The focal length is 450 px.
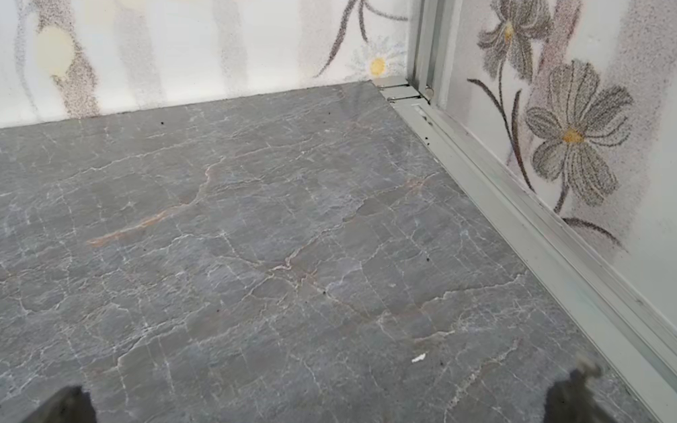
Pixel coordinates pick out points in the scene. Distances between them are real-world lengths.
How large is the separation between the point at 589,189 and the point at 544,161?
49 mm

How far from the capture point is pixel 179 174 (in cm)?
36.2

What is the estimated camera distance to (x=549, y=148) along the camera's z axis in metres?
0.400

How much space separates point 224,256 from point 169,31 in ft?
0.854

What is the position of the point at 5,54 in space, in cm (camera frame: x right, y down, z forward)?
(-31.6, -13.9, 39.6)

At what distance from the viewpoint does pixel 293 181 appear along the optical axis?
36.0 cm

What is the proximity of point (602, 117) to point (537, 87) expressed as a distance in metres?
0.068

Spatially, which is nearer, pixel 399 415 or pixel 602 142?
pixel 399 415

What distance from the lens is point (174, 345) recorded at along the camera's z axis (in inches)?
9.79

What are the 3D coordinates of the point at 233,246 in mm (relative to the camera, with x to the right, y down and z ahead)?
(-71, 20, 305)

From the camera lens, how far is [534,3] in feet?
1.242

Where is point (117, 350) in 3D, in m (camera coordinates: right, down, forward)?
(-0.119, 0.068, 0.245)

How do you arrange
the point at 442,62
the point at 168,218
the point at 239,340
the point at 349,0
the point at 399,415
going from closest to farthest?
the point at 399,415 < the point at 239,340 < the point at 168,218 < the point at 349,0 < the point at 442,62

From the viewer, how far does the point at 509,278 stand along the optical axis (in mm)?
293

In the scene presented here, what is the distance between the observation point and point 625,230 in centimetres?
34.6

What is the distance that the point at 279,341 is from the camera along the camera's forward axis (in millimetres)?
253

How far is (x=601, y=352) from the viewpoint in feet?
0.841

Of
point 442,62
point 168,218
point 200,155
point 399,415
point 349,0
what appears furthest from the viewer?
point 442,62

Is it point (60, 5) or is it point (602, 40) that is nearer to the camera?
point (602, 40)

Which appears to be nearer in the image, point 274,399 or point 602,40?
point 274,399

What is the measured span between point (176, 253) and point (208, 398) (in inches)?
3.98

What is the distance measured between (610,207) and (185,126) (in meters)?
0.358

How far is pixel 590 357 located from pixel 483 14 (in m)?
0.314
